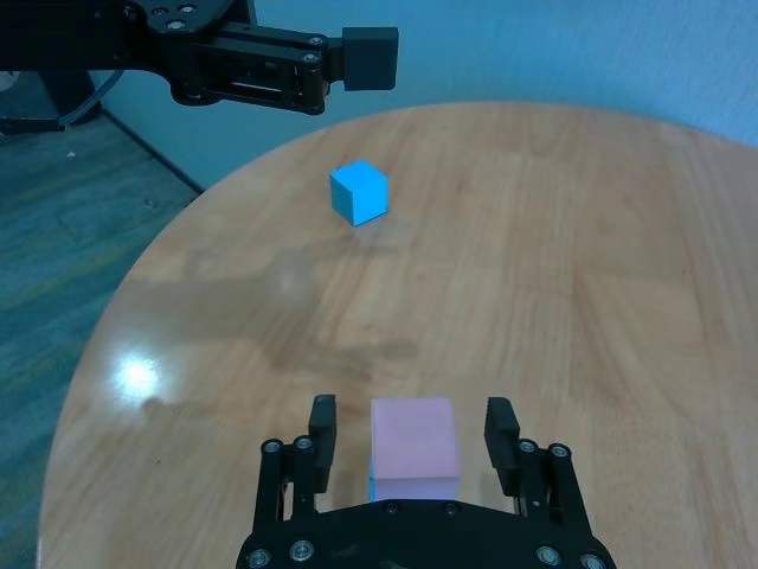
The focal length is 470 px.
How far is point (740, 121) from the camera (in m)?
0.423
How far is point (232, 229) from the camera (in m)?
0.339
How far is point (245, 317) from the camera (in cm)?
28.3
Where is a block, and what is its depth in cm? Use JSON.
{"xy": [359, 184], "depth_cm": 32.6}
